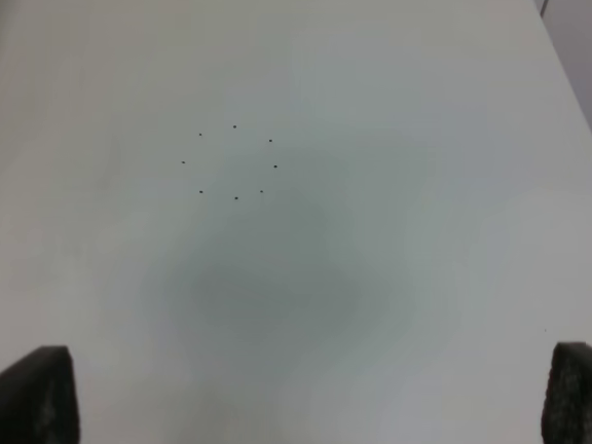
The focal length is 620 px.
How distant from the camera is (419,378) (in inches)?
16.06

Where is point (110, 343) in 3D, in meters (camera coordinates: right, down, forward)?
(-0.122, 0.080, 0.412)

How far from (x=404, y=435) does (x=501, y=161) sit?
26.1cm

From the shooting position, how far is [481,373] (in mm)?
413

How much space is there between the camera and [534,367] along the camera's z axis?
0.417 metres

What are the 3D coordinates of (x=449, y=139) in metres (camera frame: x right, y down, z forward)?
(0.134, -0.072, 0.551)

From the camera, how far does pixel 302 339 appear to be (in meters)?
0.421

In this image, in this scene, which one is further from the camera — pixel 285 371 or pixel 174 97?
pixel 174 97

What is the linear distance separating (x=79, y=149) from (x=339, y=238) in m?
0.229

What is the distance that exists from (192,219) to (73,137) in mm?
137

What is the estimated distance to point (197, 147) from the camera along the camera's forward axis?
530mm

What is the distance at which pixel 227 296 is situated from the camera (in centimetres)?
44.0

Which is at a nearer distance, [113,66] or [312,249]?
[312,249]

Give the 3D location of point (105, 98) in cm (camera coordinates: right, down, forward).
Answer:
(-17.0, -11.1, 56.3)

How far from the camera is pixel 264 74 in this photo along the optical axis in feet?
1.952

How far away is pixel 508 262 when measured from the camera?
0.470m

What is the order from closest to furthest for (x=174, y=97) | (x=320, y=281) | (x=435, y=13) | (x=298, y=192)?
(x=320, y=281), (x=298, y=192), (x=174, y=97), (x=435, y=13)

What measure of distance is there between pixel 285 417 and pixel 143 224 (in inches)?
7.27

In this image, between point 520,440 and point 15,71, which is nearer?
point 520,440

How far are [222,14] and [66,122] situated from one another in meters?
0.209

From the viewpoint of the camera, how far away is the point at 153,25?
0.634 meters

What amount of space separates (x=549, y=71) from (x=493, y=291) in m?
0.277

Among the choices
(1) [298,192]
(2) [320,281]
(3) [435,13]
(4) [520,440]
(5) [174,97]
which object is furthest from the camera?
(3) [435,13]
